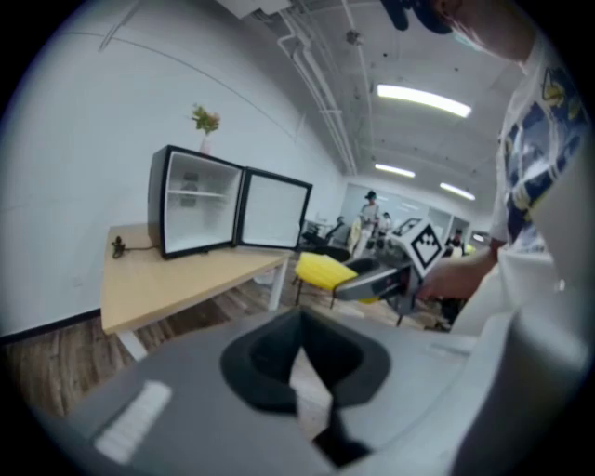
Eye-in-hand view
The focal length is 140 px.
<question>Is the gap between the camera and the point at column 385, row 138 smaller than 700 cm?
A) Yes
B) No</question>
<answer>A) Yes</answer>
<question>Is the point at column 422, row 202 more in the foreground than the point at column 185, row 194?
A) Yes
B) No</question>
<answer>B) No</answer>
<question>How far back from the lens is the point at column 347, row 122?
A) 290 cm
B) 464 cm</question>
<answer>A) 290 cm</answer>
